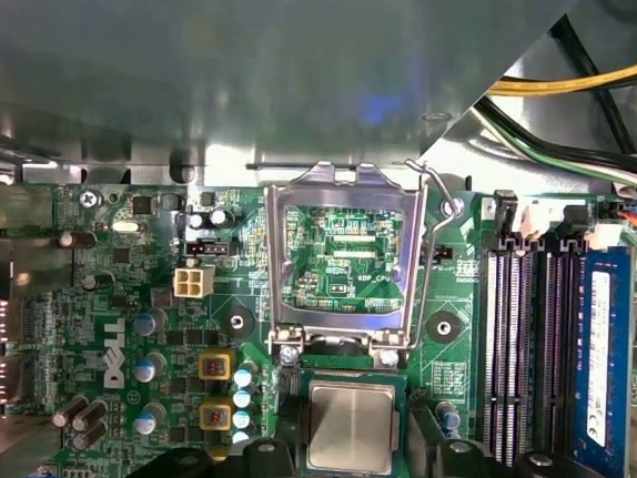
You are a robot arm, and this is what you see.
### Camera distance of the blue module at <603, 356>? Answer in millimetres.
Around 132 mm.

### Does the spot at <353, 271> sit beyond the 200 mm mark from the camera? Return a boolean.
False

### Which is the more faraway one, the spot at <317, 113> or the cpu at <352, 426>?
Looks like the cpu at <352, 426>.

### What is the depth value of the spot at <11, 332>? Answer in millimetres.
Its depth is about 161 mm.

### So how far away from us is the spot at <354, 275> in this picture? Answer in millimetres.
Roughly 159 mm.

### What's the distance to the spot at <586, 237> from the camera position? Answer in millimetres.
140 mm or so.

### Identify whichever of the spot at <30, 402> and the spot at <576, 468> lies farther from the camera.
My answer is the spot at <30, 402>.

